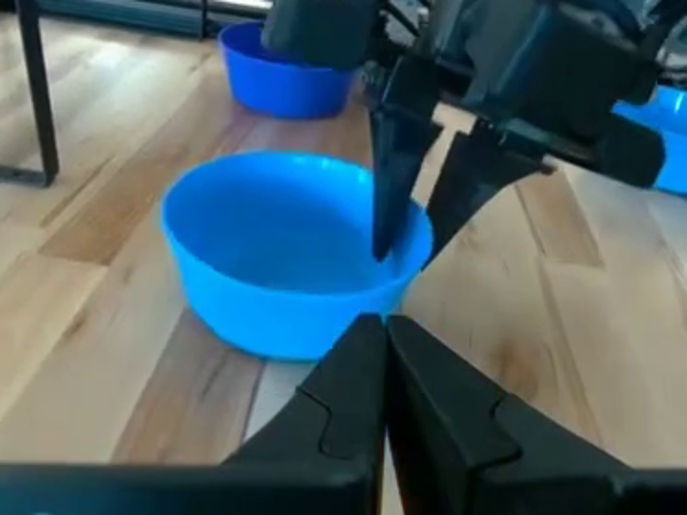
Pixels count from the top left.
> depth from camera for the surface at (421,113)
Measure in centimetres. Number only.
25.3
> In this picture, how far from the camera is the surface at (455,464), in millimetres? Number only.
65
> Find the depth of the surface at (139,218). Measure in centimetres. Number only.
32.7
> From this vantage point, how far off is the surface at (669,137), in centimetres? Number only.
40.9
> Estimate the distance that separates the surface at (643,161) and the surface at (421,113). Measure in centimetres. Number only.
9.8
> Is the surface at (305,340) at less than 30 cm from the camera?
Yep.
